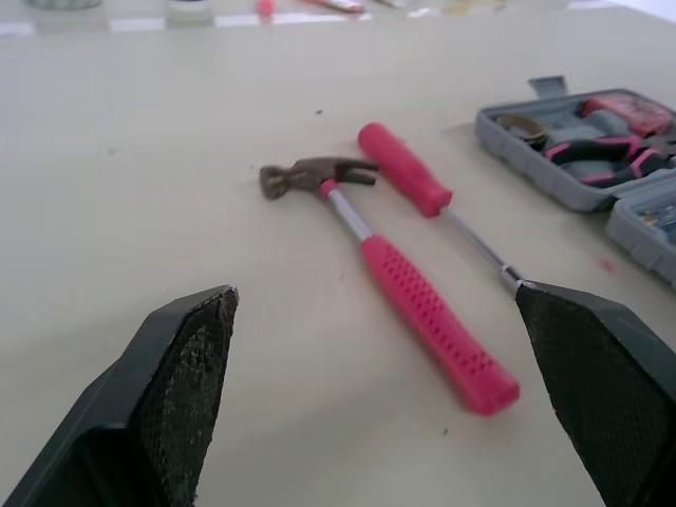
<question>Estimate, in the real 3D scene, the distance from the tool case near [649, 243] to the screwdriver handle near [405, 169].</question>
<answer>139 millimeters</answer>
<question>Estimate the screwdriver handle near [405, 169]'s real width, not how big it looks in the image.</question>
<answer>21 millimeters</answer>
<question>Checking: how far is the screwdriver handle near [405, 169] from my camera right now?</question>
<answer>257 millimeters</answer>
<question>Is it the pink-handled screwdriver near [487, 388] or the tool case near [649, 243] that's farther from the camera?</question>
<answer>the tool case</answer>
